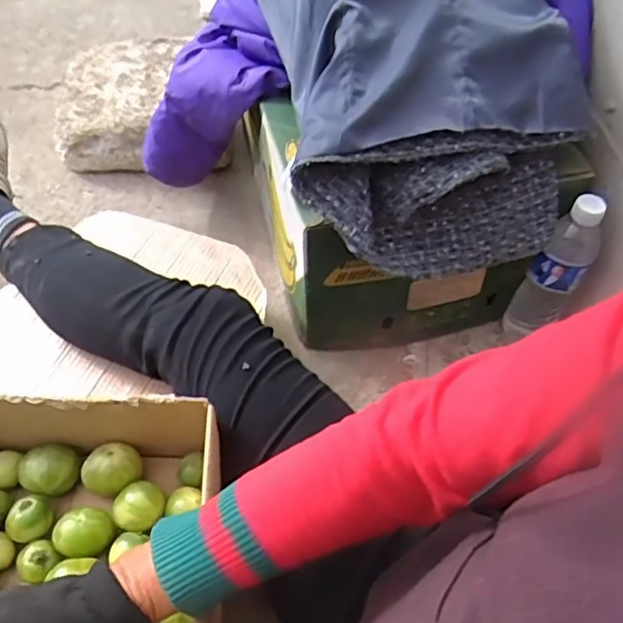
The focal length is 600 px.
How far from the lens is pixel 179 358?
534 mm

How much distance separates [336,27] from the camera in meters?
0.572

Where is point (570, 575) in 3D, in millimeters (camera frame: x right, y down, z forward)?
(96, 97, 216)

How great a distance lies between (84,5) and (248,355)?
3.748 ft

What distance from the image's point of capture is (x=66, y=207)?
0.932 m

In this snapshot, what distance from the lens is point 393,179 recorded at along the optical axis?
0.584 m

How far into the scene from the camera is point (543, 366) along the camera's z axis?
29.8cm

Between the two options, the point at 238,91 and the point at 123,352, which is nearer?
the point at 123,352

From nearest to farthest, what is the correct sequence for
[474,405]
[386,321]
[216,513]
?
[474,405]
[216,513]
[386,321]

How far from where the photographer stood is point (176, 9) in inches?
50.54

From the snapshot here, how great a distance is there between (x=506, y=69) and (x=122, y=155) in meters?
0.616

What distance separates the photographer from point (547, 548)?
23.5cm

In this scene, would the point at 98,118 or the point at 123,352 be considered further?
the point at 98,118

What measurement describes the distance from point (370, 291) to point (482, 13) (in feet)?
1.011

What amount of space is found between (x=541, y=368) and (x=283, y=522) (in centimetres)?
18.2

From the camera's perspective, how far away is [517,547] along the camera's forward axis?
25.4cm

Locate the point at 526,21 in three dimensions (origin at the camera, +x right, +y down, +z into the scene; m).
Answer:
(0.213, -0.287, 0.594)

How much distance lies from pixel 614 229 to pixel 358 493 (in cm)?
46.4

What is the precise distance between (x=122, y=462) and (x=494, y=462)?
1.106ft

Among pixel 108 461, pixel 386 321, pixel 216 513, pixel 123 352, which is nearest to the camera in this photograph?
pixel 216 513

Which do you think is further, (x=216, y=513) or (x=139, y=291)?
(x=139, y=291)

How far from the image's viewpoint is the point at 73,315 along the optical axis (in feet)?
2.018

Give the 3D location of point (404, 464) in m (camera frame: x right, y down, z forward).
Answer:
(0.056, 0.093, 0.359)
